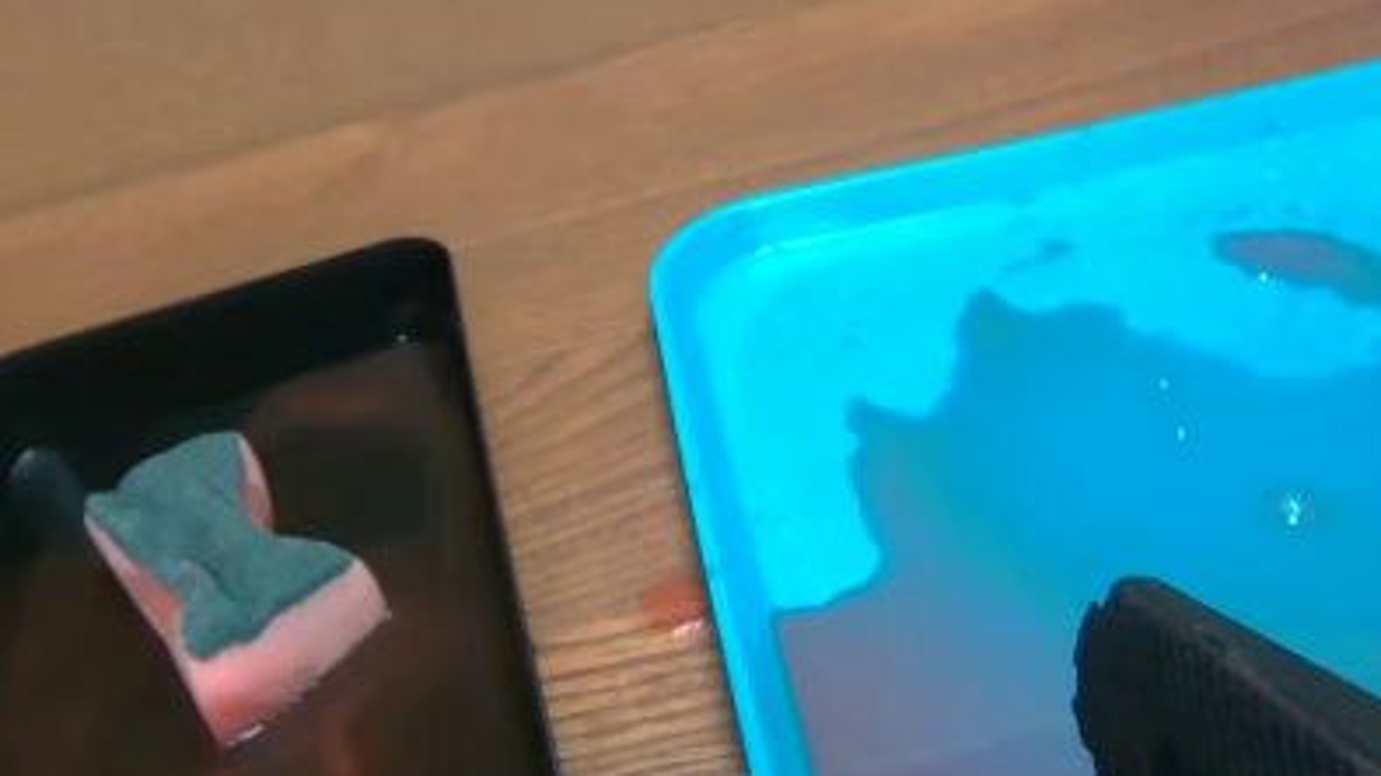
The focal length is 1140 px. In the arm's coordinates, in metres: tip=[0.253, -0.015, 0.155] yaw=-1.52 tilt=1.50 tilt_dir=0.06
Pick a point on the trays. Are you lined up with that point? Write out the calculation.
Trays: pixel (805, 487)
Going straight down, the gripper lands: below the image
Gap right in the image ≈ 0.042 m
Gap up in the image ≈ 0.172 m
Image right, in the arm's axes = (cos(yaw), sin(yaw)) = (cos(-1.52), sin(-1.52)) = (0.051, -0.999)
Image up, in the arm's axes = (-sin(yaw), cos(yaw)) = (0.999, 0.051)
Move = gap right · image right + gap up · image up = 0.042 · (0.051, -0.999) + 0.172 · (0.999, 0.051) = (0.174, -0.033) m
Target = tip + move = (0.253, -0.015) + (0.174, -0.033) = (0.427, -0.048) m
Length of the move = √(0.174² + (-0.033)²) = 0.177 m
Lined up (within 0.02 m)? 0.177 ≥ 0.02, so no
